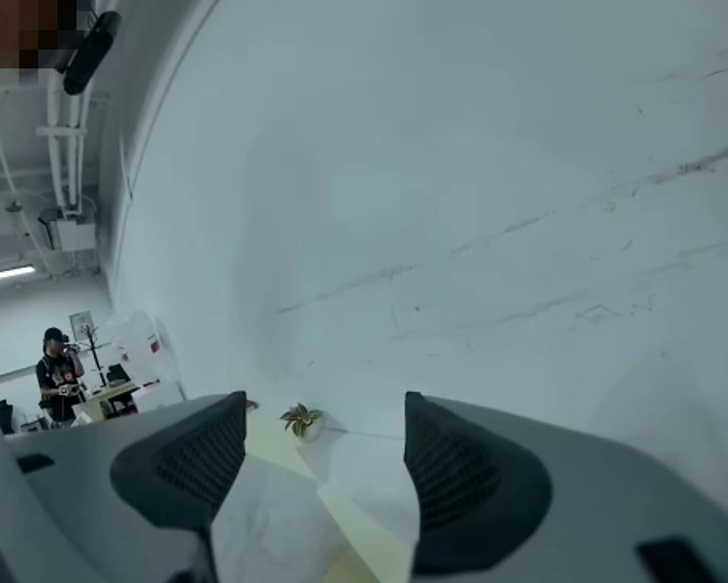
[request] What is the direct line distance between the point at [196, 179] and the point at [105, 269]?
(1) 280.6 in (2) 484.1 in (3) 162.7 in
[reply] 3
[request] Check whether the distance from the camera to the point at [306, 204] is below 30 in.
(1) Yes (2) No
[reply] 1
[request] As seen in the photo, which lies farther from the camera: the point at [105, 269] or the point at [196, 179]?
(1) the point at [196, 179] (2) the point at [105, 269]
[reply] 2
